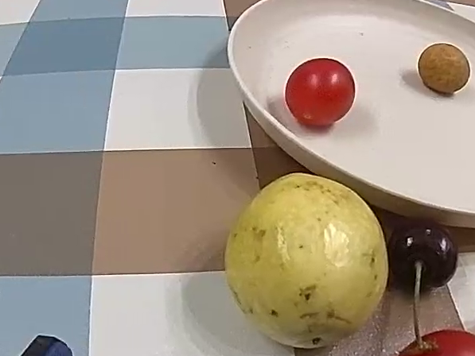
Question: Hit the tomato at [318, 87] from its left side, as seen in the image: would it move toward the picture's middle?
Answer: no

Question: Which side, right or left, should the arm veer to deliberately nudge the tomato at [318, 87]?
Answer: right

Question: Advising a photographer using on-camera flash on two matching objects: which risks being underexposed, the tomato at [318, 87] or the large pale yellow-green round fruit at [305, 259]?
Answer: the tomato

Question: Suppose the large pale yellow-green round fruit at [305, 259] were placed in the tomato at [318, 87]'s spot. Would it appear smaller in the camera image than it does now?
Answer: yes

